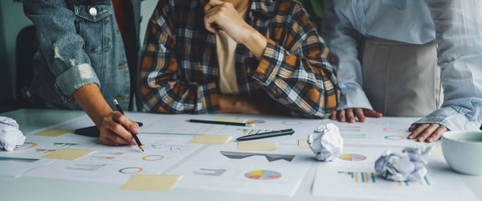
Need to know how long the yellow sticky note at <151, 182> is before moving on.
3.6 in.
How long is it, the pen at <219, 122>?
5.7 in.
Is it the paper sheet at <246, 170> or the pen at <219, 122> that's closer to the camera?
The paper sheet.
please estimate depth for the crumpled paper ball at <403, 164>
38.9 in.
